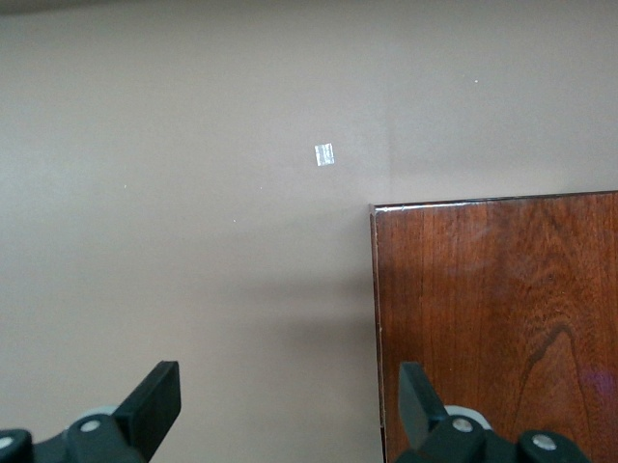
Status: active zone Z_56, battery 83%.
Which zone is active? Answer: The active zone is Z_56.
What's the as-the-crow-flies distance from the box located at (497,318) to the spot at pixel (567,228), in mm? Answer: 97
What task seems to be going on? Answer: No clear task; the gripper looks empty.
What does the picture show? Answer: A robot gripper's two black fingers are in front of a plain greyish surface, with a reddish-brown wooden panel or piece of furniture on the right.
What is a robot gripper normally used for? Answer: It is used for grasping and moving objects.
